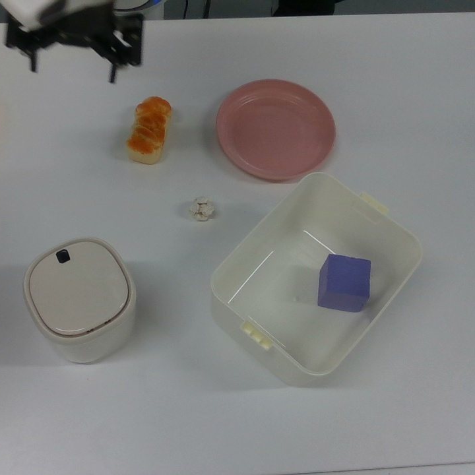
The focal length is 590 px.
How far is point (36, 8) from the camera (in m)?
0.504
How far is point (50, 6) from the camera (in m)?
0.515
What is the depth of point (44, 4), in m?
0.508
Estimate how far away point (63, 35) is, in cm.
61.9
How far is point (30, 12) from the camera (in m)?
0.503
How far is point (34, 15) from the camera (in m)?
0.510
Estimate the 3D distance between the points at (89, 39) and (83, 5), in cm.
7.1
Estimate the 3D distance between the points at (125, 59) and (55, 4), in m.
0.163
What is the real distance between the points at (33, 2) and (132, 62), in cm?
18.5
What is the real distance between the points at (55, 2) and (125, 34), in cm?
12.8
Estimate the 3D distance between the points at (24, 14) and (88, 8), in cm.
7.7
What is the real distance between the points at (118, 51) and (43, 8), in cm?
16.7
